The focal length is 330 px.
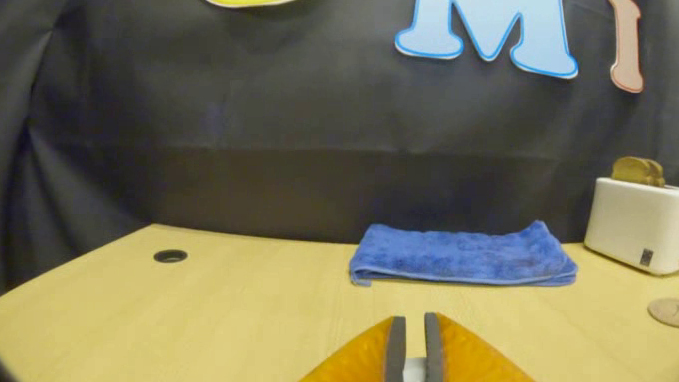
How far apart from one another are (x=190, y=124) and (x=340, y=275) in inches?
15.87

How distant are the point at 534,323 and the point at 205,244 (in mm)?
533

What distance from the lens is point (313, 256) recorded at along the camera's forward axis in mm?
526

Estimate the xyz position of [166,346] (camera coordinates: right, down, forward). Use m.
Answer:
(-0.177, 0.166, 0.241)

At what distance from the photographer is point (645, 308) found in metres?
0.247

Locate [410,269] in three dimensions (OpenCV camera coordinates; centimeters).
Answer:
(9.7, 12.7, 43.2)

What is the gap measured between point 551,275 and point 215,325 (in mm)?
455

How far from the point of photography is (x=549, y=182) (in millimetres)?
517

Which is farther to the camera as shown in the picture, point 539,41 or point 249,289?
point 539,41

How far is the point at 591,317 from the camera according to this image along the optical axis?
10.51 inches

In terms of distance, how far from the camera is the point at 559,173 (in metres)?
0.512

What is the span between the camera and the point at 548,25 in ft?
1.485

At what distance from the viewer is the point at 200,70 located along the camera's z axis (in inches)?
20.53

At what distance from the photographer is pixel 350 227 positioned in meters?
0.577

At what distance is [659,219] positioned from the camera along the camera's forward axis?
317mm

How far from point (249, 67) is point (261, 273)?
1.280 ft

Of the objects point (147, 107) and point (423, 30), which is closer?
point (423, 30)

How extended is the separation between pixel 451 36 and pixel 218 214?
0.576 meters

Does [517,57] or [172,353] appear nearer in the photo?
[172,353]

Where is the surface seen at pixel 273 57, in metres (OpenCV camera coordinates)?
(-0.127, -0.263, 0.515)

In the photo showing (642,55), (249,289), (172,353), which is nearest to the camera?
(172,353)

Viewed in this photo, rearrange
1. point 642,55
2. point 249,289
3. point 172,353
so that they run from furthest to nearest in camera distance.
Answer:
point 642,55 > point 249,289 > point 172,353

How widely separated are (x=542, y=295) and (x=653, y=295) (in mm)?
193
